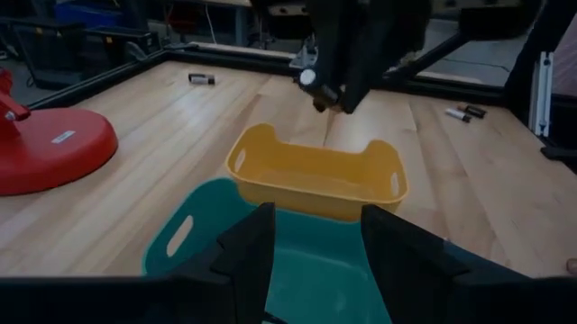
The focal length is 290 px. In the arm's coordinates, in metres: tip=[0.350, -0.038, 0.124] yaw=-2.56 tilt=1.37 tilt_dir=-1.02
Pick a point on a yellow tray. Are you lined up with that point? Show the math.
Yellow tray: at (315, 180)
Spot straight below the gripper: below the picture
Offset right in the picture ≈ 0.029 m
Offset up in the picture ≈ 0.187 m
Picture right, in the arm's axes = (cos(yaw), sin(yaw)) = (cos(-2.56), sin(-2.56)) = (-0.836, -0.549)
Picture up, in the arm's axes = (-sin(yaw), cos(yaw)) = (0.549, -0.836)
Move = offset right × picture right + offset up × picture up = 0.029 × (-0.836, -0.549) + 0.187 × (0.549, -0.836) = (0.078, -0.172) m
Goal = tip + move = (0.350, -0.038) + (0.078, -0.172) = (0.428, -0.210) m
Length of the move = √(0.078² + (-0.172)²) = 0.189 m
Lined up (within 0.02 m)? 0.189 ≥ 0.02, so no
